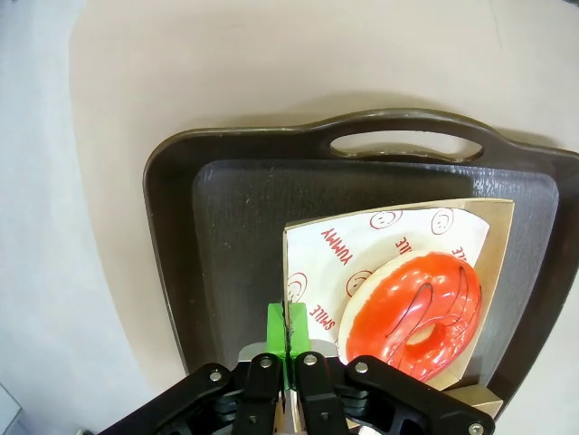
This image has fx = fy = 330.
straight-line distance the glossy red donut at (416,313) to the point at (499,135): 101 mm
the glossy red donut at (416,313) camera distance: 155 mm
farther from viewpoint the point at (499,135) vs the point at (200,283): The point at (200,283)
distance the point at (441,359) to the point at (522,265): 96 mm
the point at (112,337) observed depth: 259 mm
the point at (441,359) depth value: 171 mm
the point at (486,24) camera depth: 141 mm
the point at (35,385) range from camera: 344 mm
